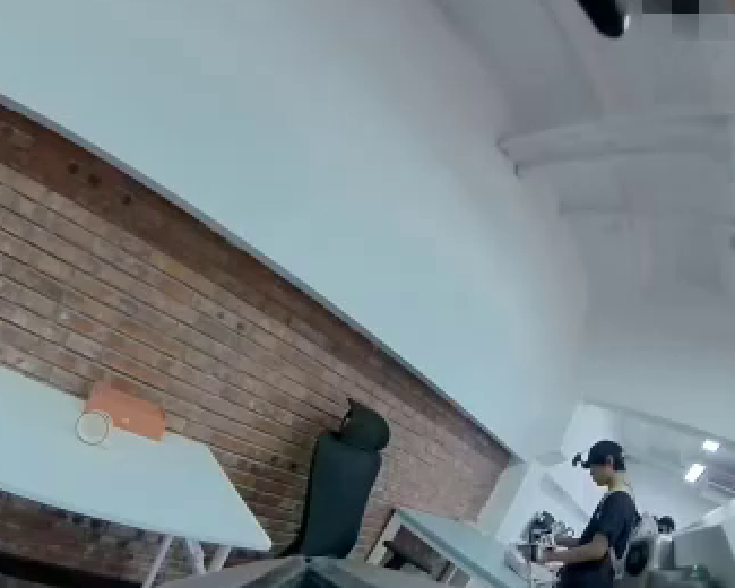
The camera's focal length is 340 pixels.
(1) Compute the depth of the cup at (93, 424) in camera coordinates. Answer in a sentence.
Solution: Measured from the camera, the cup at (93, 424) is 55.3 cm away.
(2) Give the range difference of the spot at pixel (308, 200) relative to the spot at pixel (234, 206). Answer in a sentence.
Solution: Along the optical axis, the spot at pixel (308, 200) lies beyond the spot at pixel (234, 206) by 16.5 cm.
(3) Is the spot at pixel (100, 139) out past 40 cm from the camera?
Solution: Yes.
(4) is the spot at pixel (254, 374) nearer to camera compared to the spot at pixel (561, 236)
Solution: Yes.
